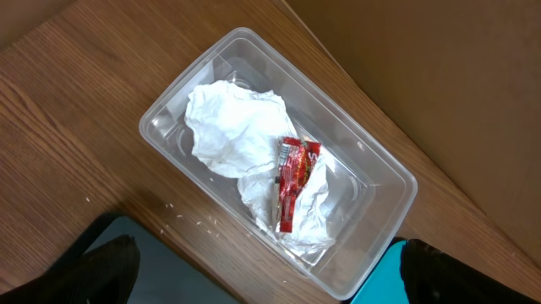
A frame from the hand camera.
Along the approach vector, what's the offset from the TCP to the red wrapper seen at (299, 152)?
The red wrapper seen at (299, 152): 290 mm.
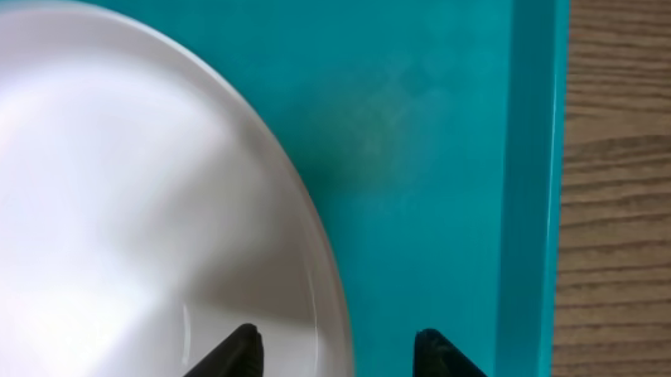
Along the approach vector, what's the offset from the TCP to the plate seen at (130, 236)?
The plate seen at (130, 236): 63 mm.
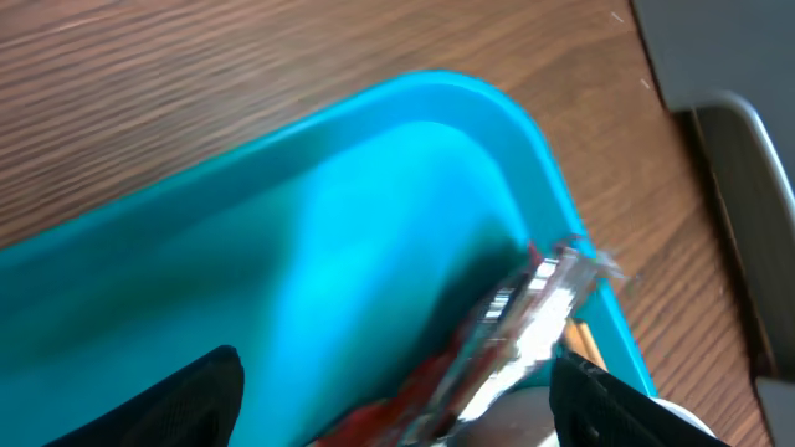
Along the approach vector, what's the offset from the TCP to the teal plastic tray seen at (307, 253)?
The teal plastic tray seen at (307, 253): 50 mm.
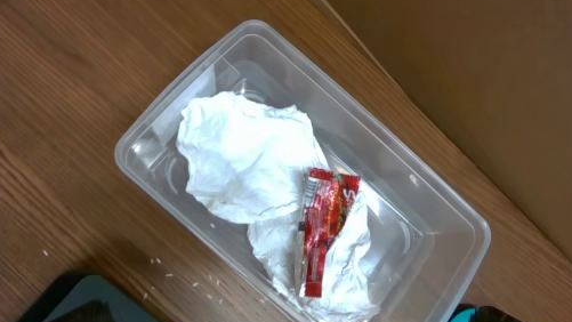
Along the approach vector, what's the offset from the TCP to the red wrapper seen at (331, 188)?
The red wrapper seen at (331, 188): 288 mm.
